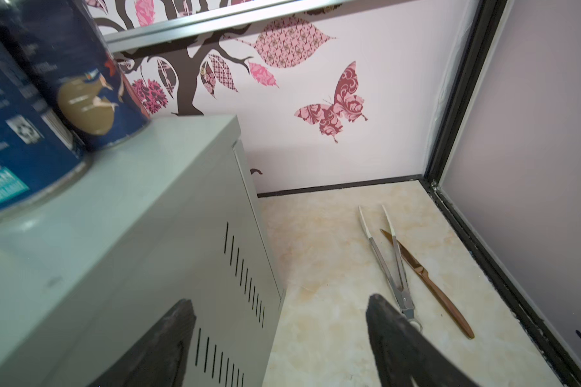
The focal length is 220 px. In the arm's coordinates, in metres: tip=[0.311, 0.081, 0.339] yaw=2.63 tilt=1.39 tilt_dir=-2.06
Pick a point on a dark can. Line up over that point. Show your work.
Dark can: at (33, 157)
Going straight down, the gripper lands: below the picture
Gap right in the picture: about -0.141 m
Gap up in the picture: about 0.072 m
Picture right, in the arm's axes = (cos(yaw), sin(yaw)) = (cos(2.63), sin(2.63)) = (-0.872, 0.490)
Picture up, in the arm's axes = (-sin(yaw), cos(yaw)) = (-0.490, -0.872)
Move = gap right * picture right + gap up * picture up = -0.141 * (-0.872, 0.490) + 0.072 * (-0.490, -0.872) = (0.088, -0.132) m
New position = tip + move = (0.311, 0.081) + (0.088, -0.132) = (0.399, -0.051) m
Distance to move = sqrt(0.088^2 + (-0.132)^2) = 0.159 m
Already lined up (within 0.02 m)? 0.159 >= 0.02, so no
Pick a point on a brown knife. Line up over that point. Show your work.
Brown knife: at (446, 302)
Going straight down, the gripper lands: below the picture
Gap right in the picture: about 0.236 m
Gap up in the picture: about 0.130 m
Picture right, in the arm's axes = (cos(yaw), sin(yaw)) = (cos(2.63), sin(2.63)) = (-0.872, 0.490)
Picture up, in the arm's axes = (-sin(yaw), cos(yaw)) = (-0.490, -0.872)
Move = gap right * picture right + gap up * picture up = 0.236 * (-0.872, 0.490) + 0.130 * (-0.490, -0.872) = (-0.269, 0.002) m
New position = tip + move = (0.311, 0.081) + (-0.269, 0.002) = (0.042, 0.083) m
Distance to move = sqrt((-0.269)^2 + 0.002^2) = 0.269 m
Already lined up (within 0.02 m)? 0.269 >= 0.02, so no
